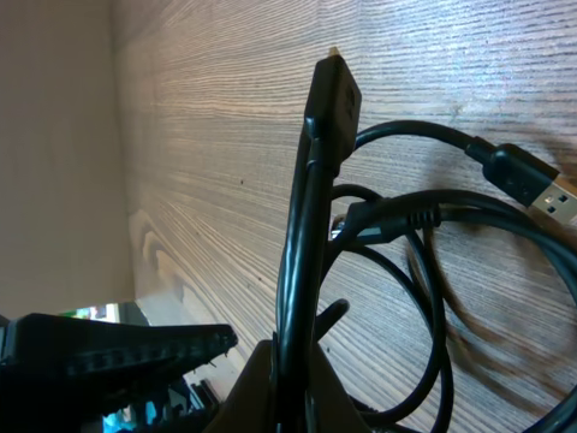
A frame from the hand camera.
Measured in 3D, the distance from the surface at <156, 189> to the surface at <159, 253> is 10.8 cm.
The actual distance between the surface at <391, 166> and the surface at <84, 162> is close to 69.0 cm.
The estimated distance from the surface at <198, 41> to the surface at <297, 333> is 38.6 cm.
